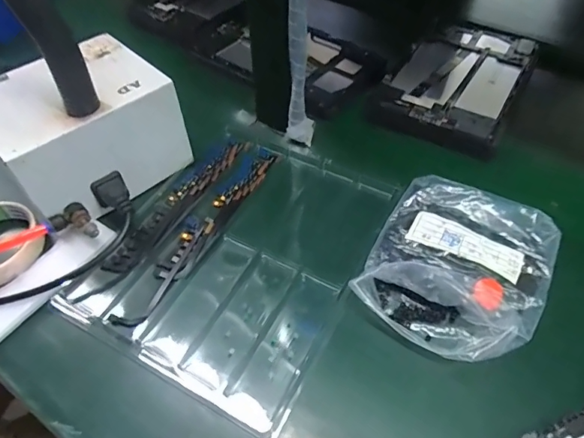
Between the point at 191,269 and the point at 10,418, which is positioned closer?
the point at 191,269

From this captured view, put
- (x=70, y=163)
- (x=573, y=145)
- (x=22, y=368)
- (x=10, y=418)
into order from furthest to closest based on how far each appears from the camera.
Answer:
1. (x=573, y=145)
2. (x=10, y=418)
3. (x=70, y=163)
4. (x=22, y=368)

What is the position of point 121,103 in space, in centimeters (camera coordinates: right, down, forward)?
(-15.0, -10.2, 38.1)

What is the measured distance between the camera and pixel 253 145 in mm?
488

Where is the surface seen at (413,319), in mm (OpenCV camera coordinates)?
(100, 82, 354)

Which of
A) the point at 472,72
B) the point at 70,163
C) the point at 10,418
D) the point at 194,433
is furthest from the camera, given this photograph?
the point at 10,418

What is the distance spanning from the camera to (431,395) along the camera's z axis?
0.32 metres

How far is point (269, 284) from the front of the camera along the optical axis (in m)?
0.38

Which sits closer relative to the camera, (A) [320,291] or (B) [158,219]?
(A) [320,291]

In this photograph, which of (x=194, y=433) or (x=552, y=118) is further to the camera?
(x=552, y=118)

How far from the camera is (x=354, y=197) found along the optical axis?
44.8cm

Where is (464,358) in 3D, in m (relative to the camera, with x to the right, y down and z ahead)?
(0.132, 0.107, 0.331)

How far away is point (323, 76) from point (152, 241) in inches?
12.71

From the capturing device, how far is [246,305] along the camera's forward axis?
36.4 cm

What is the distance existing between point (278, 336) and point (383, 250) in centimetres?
12.2

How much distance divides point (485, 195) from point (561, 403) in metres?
0.19

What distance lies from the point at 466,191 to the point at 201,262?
0.26m

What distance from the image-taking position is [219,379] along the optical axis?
0.32 m

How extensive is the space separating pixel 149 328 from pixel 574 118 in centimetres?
147.9

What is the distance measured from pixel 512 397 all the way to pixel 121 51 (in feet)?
1.49

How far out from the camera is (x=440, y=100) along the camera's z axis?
515 mm

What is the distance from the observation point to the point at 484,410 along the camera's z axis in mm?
310

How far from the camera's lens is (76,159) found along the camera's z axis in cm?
37.6
